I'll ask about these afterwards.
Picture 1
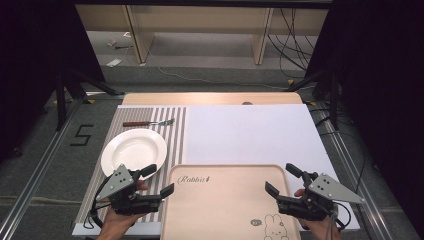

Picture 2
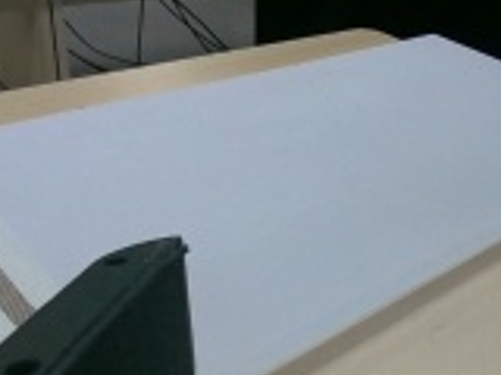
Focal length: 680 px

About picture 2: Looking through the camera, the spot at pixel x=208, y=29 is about 199 centimeters away.
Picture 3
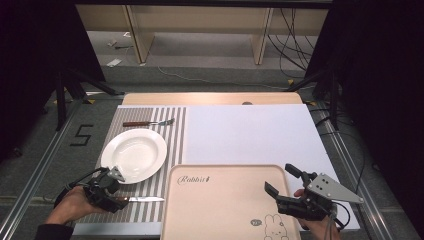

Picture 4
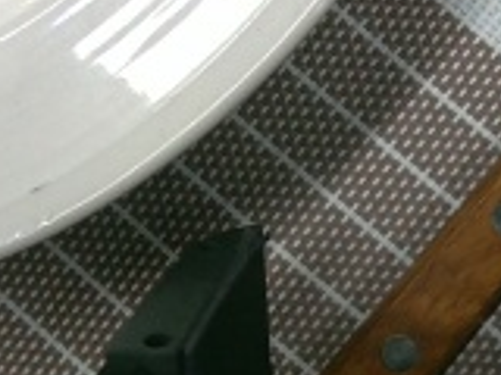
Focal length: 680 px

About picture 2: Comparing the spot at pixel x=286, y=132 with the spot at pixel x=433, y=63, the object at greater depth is the spot at pixel x=433, y=63.
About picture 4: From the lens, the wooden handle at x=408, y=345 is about 11 centimeters away.
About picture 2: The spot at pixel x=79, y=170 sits 44 centimeters from the camera.
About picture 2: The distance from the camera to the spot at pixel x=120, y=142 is 47 centimeters.
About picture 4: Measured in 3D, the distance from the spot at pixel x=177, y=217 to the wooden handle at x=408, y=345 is 5 centimeters.
